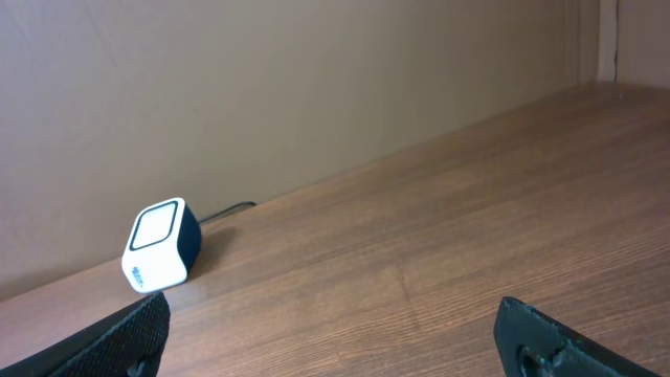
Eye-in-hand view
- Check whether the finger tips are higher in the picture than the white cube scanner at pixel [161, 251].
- No.
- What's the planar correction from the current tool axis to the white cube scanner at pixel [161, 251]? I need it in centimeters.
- The in-plane displacement from the gripper axis to the white cube scanner at pixel [161, 251] amounts to 23.8 cm left and 20.4 cm down.
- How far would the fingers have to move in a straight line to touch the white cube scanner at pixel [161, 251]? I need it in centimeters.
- The distance from the fingertips to the white cube scanner at pixel [161, 251] is 44.4 cm.
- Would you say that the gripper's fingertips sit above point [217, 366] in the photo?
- Yes.
